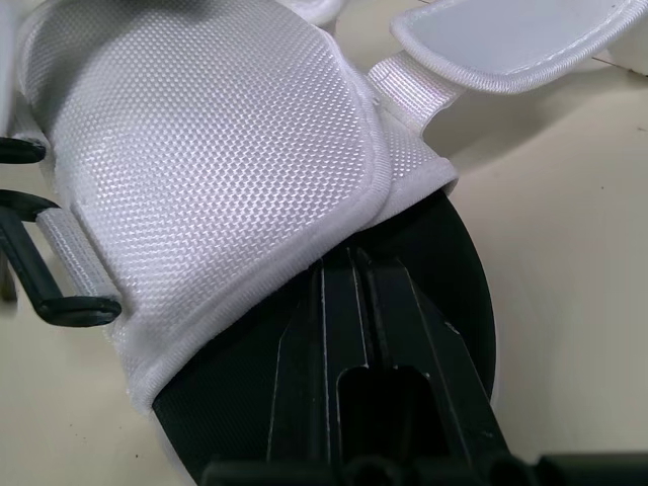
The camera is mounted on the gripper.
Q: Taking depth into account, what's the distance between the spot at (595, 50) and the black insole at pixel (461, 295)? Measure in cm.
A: Straight line: 9.1 cm.
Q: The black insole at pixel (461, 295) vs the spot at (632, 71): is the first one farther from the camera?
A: No
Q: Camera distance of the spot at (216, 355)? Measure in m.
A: Its depth is about 0.085 m.
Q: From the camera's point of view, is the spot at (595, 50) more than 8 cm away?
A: Yes
